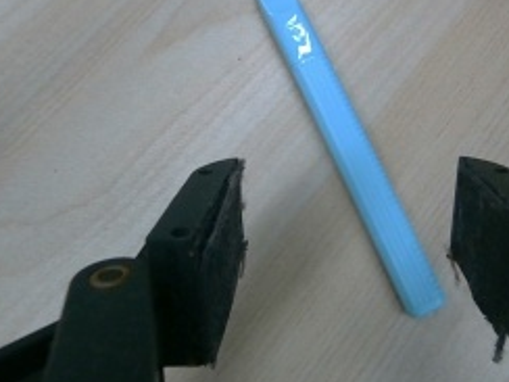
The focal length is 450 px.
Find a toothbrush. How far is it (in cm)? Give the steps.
Pixel: (409, 270)
Edges: (314, 117), (348, 100)
Size in the image = sqrt((348 - 314)**2 + (117 - 100)**2) = 38 px
Physical size ~ 1.1 cm
Distance = focal length * physical size / size in the image = 450 * 1.1 / 38 = 13.0 cm
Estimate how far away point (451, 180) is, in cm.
14.4
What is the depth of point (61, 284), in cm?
12.7
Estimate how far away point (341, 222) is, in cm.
13.8
